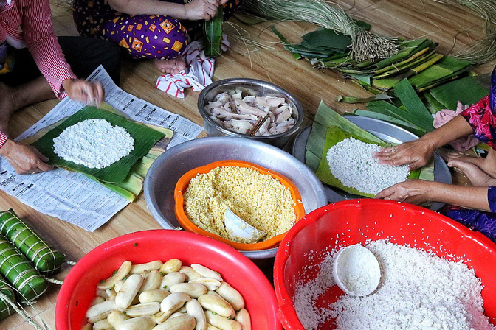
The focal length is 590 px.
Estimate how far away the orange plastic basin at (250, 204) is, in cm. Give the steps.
Endpoints: (178, 179), (295, 223)
Actual size ≈ 36.3 cm
Apparent size = sqrt((295 - 178)^2 + (223 - 179)^2) = 125 px
Depth = focal length * actual size / apparent size = 590 * 36.3 / 125 = 171.3 cm
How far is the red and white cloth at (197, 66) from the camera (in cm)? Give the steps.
Endpoints: (226, 35), (170, 95)
Actual size ≈ 34.8 cm
Apparent size = sqrt((226 - 170)^2 + (95 - 35)^2) = 82 px
Depth = focal length * actual size / apparent size = 590 * 34.8 / 82 = 250.4 cm
